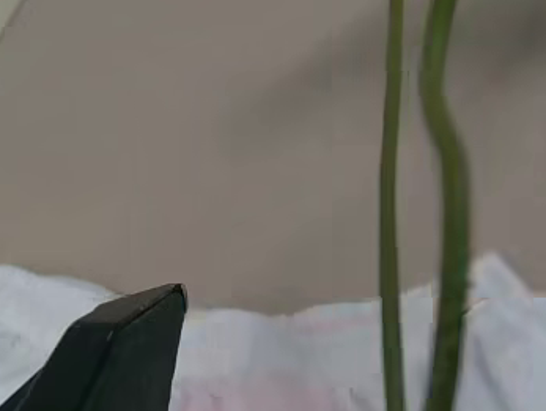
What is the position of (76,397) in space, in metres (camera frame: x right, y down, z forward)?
(-0.021, 0.021, 0.067)

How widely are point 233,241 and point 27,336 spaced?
0.326 feet

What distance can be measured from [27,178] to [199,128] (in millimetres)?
92

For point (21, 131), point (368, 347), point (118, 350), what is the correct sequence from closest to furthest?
point (118, 350)
point (368, 347)
point (21, 131)

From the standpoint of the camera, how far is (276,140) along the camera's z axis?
34.9cm

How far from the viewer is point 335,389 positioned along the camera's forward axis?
24.9 cm

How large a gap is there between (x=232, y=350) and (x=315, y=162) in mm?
122

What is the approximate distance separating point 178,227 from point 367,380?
11.9 centimetres

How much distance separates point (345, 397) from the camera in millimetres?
246

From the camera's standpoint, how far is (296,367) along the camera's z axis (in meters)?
0.255

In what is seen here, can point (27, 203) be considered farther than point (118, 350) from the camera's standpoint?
Yes

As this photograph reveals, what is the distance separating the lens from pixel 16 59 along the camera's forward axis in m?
0.392

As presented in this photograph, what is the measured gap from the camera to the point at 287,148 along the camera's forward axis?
0.344 m

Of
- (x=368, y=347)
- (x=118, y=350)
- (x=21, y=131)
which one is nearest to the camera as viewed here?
(x=118, y=350)

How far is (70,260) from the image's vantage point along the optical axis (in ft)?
0.967

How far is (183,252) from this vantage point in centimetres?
29.9

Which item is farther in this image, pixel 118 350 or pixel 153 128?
pixel 153 128

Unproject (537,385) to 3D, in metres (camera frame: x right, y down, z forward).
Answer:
(0.112, 0.076, 0.249)

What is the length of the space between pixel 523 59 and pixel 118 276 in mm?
287

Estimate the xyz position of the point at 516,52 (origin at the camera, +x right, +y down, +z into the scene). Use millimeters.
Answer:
(159, -100, 404)

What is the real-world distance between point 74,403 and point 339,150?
288 millimetres

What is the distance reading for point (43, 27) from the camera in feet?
1.353
